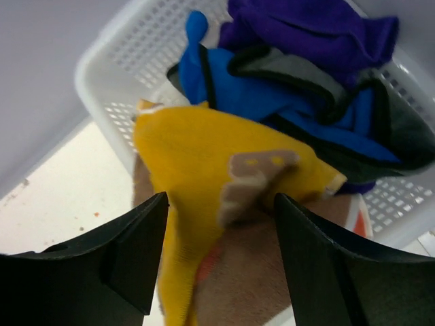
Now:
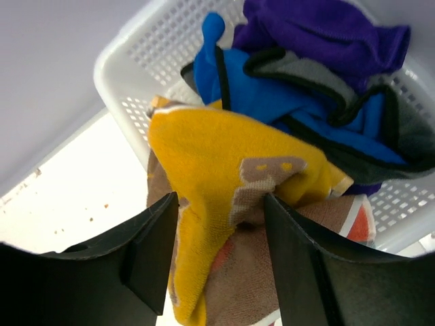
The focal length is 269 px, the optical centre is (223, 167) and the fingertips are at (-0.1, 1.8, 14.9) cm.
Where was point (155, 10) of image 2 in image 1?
[135, 10]
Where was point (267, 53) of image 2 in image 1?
[251, 51]
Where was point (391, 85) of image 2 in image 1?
[381, 79]
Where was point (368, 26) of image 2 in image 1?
[354, 18]
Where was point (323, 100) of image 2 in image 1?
[310, 98]
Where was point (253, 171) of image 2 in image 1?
[242, 166]
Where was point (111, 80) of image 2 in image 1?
[94, 85]
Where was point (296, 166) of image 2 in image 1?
[287, 159]
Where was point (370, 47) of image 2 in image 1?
[357, 40]
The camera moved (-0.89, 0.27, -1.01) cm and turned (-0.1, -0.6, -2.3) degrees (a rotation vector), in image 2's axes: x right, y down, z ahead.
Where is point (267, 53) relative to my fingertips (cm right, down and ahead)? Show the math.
Match in image 1: (251, 51)
Lens distortion: small
With the camera's turn undone = (251, 51) rotated by (0.1, 0.6, 2.3) degrees = (259, 52)
Parallax in x = 259 - 267 = -8 px, too small to triangulate
Depth ≈ 23.7 cm
Right of the camera = (x - centre x) * depth / focal length = (267 - 223) * 23.7 / 269 = 3.9 cm
Down from the camera = (y - centre y) * depth / focal length = (53 - 167) * 23.7 / 269 = -10.0 cm
Offset = (right, down, depth) - fingertips = (3.9, -10.0, 23.7) - (-0.1, 1.8, 14.9) = (4.0, -11.8, 8.8) cm
Between the fingers? no
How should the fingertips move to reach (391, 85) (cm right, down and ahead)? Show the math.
Match in image 1: (381, 79)
Lens distortion: small
With the camera's turn undone = (381, 79) rotated by (0.1, 0.6, 2.3) degrees = (388, 84)
Parallax in x = 388 - 391 = -3 px, too small to triangulate
Depth ≈ 24.7 cm
Right of the camera ≈ 15.8 cm
Down from the camera ≈ -7.7 cm
Offset = (right, down, depth) - fingertips = (15.8, -7.7, 24.7) - (-0.1, 1.8, 14.9) = (15.9, -9.5, 9.8) cm
Between the fingers? no
